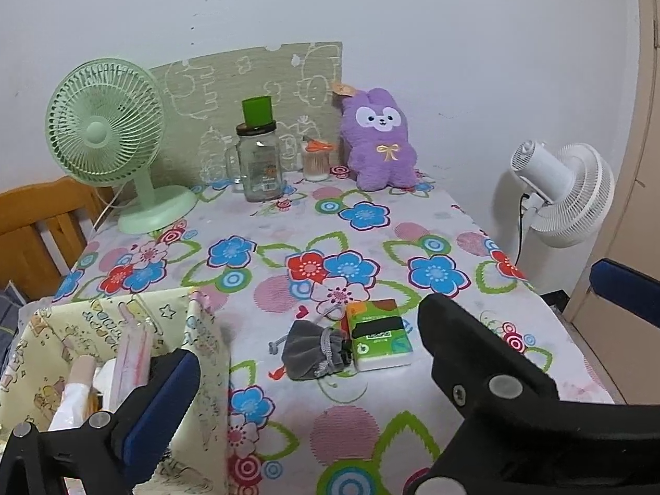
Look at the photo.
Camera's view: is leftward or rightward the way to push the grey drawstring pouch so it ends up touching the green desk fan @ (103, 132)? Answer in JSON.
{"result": "leftward"}

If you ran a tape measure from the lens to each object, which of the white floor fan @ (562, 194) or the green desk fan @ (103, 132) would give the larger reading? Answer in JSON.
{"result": "the white floor fan"}

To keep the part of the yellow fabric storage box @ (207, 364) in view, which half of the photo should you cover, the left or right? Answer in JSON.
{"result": "right"}

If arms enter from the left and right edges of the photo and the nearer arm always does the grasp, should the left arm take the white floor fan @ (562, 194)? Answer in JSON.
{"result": "no"}

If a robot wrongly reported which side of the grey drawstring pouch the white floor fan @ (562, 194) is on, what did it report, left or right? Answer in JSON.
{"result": "left"}

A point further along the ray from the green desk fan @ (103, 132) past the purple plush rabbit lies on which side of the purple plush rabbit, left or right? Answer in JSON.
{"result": "right"}

